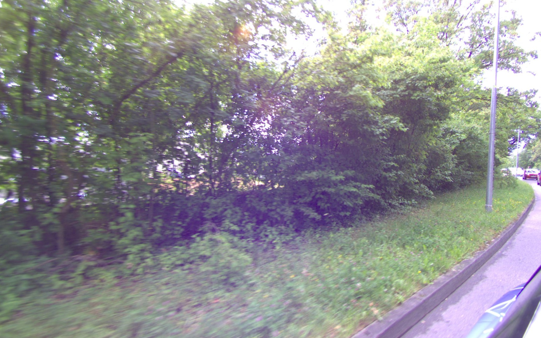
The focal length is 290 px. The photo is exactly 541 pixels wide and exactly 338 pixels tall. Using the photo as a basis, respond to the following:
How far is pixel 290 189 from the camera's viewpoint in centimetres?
572

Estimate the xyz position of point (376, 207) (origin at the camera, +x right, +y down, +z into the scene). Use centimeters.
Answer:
(306, 107, 844)

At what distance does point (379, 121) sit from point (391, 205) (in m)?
3.93

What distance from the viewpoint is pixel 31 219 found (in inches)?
150

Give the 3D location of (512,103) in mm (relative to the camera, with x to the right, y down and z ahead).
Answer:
(15560, -4066, 19018)

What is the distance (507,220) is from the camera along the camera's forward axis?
24.0 ft

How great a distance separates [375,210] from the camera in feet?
26.4

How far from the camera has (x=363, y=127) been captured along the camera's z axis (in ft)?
18.3

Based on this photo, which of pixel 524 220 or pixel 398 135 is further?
pixel 524 220

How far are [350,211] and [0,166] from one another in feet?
23.0

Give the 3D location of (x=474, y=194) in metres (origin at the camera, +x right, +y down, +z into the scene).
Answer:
(8.12, 1.00, 11.72)

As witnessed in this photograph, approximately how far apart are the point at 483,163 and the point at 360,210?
18122 millimetres

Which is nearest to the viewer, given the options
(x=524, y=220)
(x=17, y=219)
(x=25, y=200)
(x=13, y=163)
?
(x=17, y=219)

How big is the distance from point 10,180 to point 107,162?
1151mm

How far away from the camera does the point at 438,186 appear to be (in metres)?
14.4

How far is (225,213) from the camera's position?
7.67 meters

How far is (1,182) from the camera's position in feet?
13.7

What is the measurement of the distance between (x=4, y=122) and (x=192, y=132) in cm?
292

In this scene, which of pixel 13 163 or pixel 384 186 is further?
pixel 384 186

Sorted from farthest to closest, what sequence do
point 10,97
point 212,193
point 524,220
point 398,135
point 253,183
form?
point 524,220 > point 398,135 > point 253,183 > point 212,193 > point 10,97

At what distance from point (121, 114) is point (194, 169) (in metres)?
1.50

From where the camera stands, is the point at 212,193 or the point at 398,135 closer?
the point at 212,193

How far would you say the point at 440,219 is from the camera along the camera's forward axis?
268 inches
